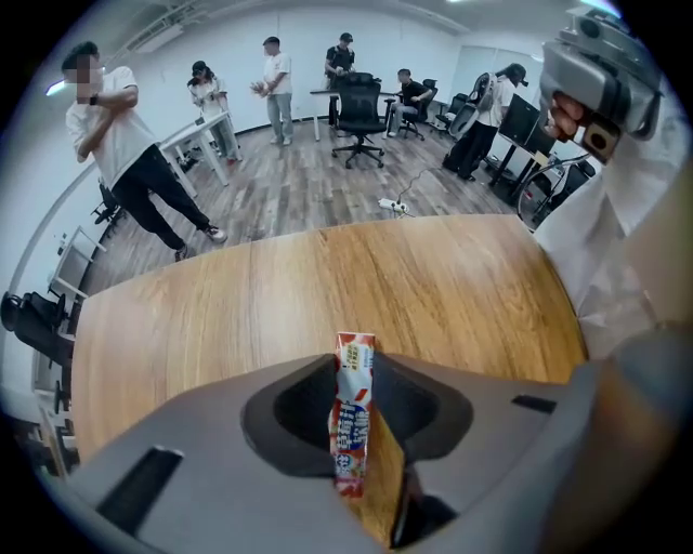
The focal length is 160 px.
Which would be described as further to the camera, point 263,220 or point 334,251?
point 263,220

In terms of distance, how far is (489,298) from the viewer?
14.0cm

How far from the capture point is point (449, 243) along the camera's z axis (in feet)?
0.563

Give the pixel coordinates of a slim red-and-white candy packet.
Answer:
(352,417)

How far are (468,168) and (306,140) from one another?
246.7 centimetres

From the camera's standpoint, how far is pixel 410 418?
6.2cm

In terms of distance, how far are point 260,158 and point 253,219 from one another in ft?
4.735

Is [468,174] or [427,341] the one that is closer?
[427,341]

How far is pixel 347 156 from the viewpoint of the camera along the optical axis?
1.853m

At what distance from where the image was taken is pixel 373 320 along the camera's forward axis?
0.426ft

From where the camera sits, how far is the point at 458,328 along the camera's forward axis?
0.414ft

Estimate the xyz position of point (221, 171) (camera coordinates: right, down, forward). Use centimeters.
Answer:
(-151.2, -124.6, 144.1)

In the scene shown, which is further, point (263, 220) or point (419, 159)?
point (419, 159)

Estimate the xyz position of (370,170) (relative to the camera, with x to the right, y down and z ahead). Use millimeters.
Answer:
(242, -1211, 1664)

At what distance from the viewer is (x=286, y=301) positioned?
0.136 metres

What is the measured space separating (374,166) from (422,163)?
2.348ft

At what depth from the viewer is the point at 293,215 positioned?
4.242ft

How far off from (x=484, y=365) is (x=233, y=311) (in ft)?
0.755
